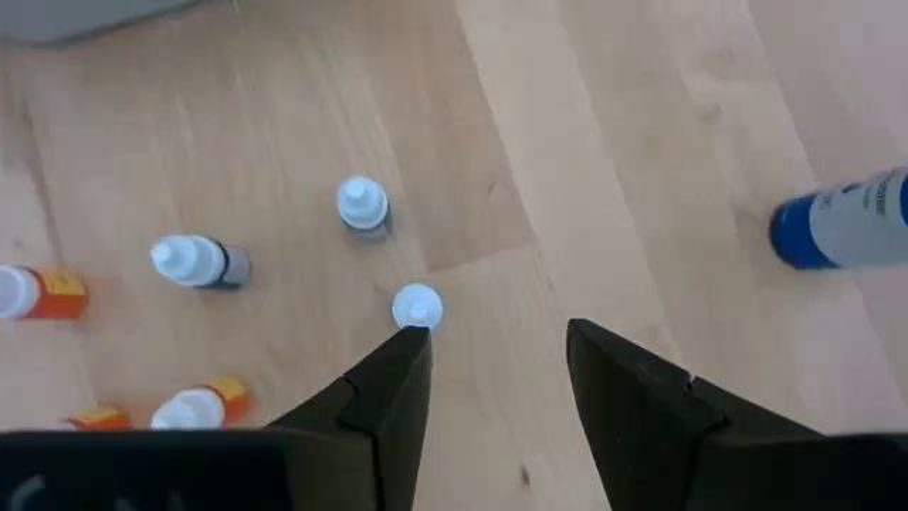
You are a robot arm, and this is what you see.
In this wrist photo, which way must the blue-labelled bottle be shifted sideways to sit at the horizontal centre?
Left.
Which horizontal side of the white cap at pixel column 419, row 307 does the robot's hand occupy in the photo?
Right.
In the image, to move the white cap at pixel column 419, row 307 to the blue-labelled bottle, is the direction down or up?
Up.
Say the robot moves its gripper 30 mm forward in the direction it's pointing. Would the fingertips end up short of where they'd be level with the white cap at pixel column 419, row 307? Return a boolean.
True
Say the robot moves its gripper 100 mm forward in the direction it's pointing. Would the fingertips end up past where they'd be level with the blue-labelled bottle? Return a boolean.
True
